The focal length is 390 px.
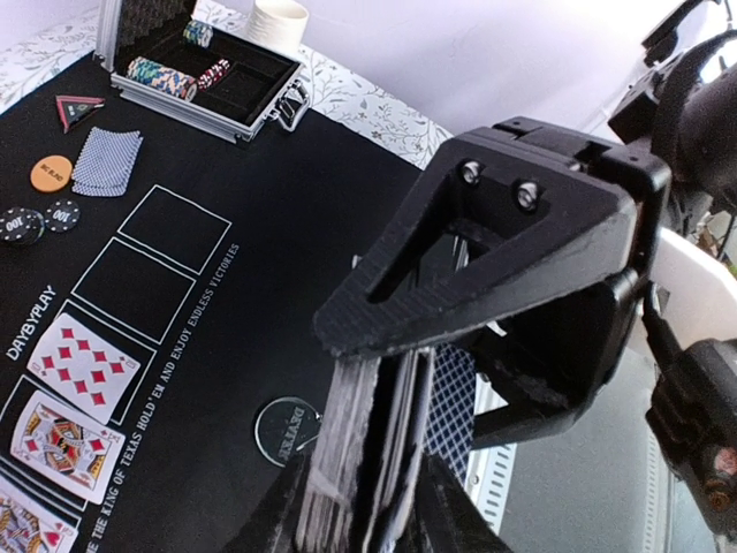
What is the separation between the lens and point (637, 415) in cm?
53.2

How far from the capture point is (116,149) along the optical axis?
36.2cm

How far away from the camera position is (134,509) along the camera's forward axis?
220 millimetres

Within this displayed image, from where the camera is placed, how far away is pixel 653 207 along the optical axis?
0.088 meters

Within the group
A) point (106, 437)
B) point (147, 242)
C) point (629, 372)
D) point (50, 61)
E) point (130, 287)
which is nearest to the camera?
point (106, 437)

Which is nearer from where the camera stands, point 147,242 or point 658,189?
point 658,189

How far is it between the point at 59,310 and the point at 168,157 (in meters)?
0.208

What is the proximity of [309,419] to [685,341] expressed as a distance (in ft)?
0.943

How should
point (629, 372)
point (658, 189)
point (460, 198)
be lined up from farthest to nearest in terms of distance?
1. point (629, 372)
2. point (460, 198)
3. point (658, 189)

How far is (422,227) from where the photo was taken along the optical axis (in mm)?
106

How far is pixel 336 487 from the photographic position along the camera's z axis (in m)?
0.071

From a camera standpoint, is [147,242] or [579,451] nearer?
[147,242]

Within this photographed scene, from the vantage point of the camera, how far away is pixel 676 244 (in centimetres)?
9.5

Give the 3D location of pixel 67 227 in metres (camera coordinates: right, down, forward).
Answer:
(-0.283, -0.042, 0.297)

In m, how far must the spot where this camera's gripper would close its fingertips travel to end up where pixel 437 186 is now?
0.080

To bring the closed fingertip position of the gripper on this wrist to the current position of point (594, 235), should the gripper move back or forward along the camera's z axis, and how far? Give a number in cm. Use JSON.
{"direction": "back", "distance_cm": 1.8}

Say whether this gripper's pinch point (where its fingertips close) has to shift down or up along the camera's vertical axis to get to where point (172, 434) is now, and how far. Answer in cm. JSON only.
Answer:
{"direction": "down", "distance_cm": 7.6}

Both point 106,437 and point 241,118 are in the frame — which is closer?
point 106,437

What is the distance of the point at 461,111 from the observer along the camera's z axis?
707 mm

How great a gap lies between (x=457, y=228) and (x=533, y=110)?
0.676 meters

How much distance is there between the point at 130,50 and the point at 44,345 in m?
0.379

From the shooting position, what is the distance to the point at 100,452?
22.8 cm

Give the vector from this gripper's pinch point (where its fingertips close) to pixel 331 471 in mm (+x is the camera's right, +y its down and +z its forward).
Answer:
(-7, -11, -21)

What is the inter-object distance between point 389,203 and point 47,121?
44.9 cm

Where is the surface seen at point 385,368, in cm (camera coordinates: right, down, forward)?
(0.5, 2.2, 9.0)

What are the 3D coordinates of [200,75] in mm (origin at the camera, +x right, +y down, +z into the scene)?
(-229, -273, 468)

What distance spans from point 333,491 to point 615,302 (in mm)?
89
